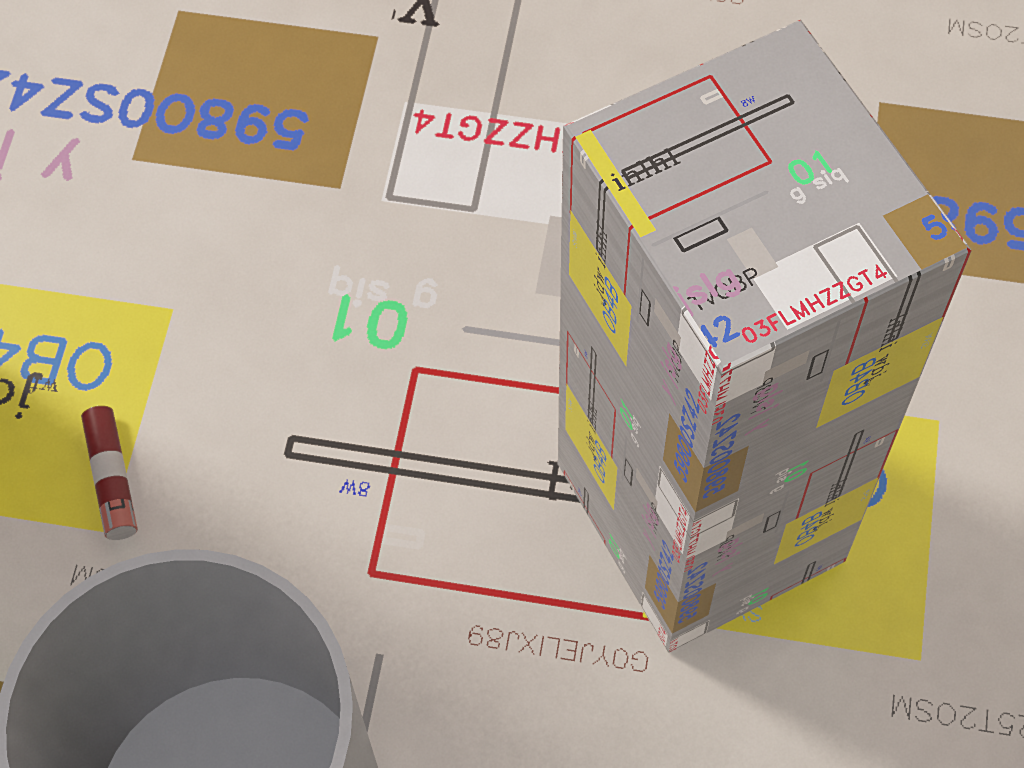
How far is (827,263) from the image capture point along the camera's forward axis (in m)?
0.41

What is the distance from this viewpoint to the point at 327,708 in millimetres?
559

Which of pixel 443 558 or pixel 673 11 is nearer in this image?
pixel 443 558

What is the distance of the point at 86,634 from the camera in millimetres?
489

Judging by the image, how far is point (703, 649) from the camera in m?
0.57

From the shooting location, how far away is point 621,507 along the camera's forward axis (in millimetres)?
541

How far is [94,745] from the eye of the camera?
1.753 ft

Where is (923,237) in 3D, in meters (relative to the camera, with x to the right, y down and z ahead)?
(0.091, -0.032, 0.410)

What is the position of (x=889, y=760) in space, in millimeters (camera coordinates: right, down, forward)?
(113, 113, 554)

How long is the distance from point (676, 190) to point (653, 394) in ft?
0.20

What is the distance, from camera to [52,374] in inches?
24.25

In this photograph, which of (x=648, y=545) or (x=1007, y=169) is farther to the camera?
(x=1007, y=169)

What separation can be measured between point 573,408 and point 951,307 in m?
0.16

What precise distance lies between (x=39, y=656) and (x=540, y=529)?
17.6cm

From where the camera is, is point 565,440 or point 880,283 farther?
point 565,440

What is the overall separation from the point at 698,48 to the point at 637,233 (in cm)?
27.7

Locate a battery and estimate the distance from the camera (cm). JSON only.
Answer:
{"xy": [109, 473], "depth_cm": 58.8}

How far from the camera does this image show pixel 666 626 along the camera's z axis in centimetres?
55.5
